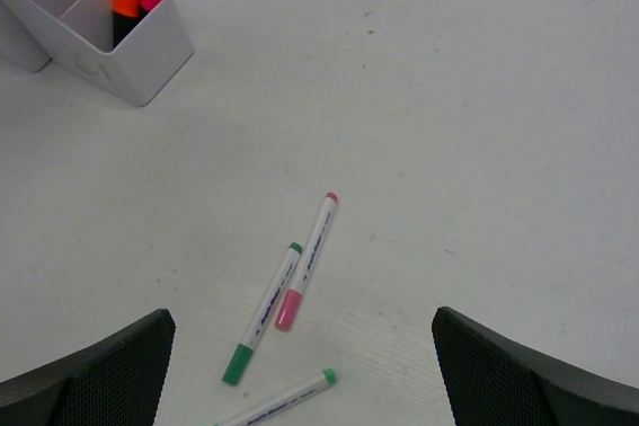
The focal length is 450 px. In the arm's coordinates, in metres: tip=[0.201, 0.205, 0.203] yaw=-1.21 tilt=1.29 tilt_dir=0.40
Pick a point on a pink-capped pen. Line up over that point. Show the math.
Pink-capped pen: pixel (307, 257)
Spot straight below the gripper: (344, 386)
Offset right in the image: about -0.025 m
Offset up in the image: about 0.100 m
Image right, in the arm's axes = (cos(yaw), sin(yaw)) = (cos(-1.21), sin(-1.21)) = (0.353, -0.936)
Image up, in the arm's axes = (-sin(yaw), cos(yaw)) = (0.936, 0.353)
Move = offset right * image right + offset up * image up = -0.025 * (0.353, -0.936) + 0.100 * (0.936, 0.353) = (0.085, 0.059) m
Goal = tip + move = (0.201, 0.205) + (0.085, 0.059) = (0.286, 0.264) m
Length of the move = sqrt(0.085^2 + 0.059^2) = 0.103 m
Lined up already (within 0.02 m)? 0.103 >= 0.02, so no
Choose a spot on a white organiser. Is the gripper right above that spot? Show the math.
White organiser: pixel (145, 60)
Spot straight below the gripper: (344, 386)
Offset right in the image: about -0.176 m
Offset up in the image: about 0.301 m
Image right, in the arm's axes = (cos(yaw), sin(yaw)) = (cos(-1.21), sin(-1.21)) = (0.353, -0.936)
Image up, in the arm's axes = (-sin(yaw), cos(yaw)) = (0.936, 0.353)
Move = offset right * image right + offset up * image up = -0.176 * (0.353, -0.936) + 0.301 * (0.936, 0.353) = (0.220, 0.271) m
Goal = tip + move = (0.201, 0.205) + (0.220, 0.271) = (0.421, 0.476) m
Length of the move = sqrt(0.220^2 + 0.271^2) = 0.349 m
Lined up (within 0.02 m)? 0.349 >= 0.02, so no
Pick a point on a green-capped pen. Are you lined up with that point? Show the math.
Green-capped pen: pixel (258, 413)
Spot straight below the gripper: (344, 386)
Offset right in the image: about -0.061 m
Offset up in the image: about -0.019 m
Image right, in the arm's axes = (cos(yaw), sin(yaw)) = (cos(-1.21), sin(-1.21)) = (0.353, -0.936)
Image up, in the arm's axes = (-sin(yaw), cos(yaw)) = (0.936, 0.353)
Move = offset right * image right + offset up * image up = -0.061 * (0.353, -0.936) + (-0.019) * (0.936, 0.353) = (-0.039, 0.050) m
Goal = tip + move = (0.201, 0.205) + (-0.039, 0.050) = (0.162, 0.255) m
Length of the move = sqrt((-0.039)^2 + 0.050^2) = 0.063 m
Lined up (within 0.02 m)? 0.063 >= 0.02, so no
